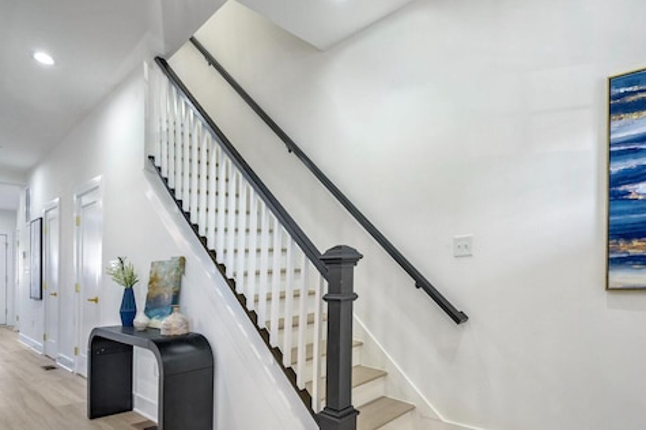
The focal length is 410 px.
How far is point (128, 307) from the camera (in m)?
3.160
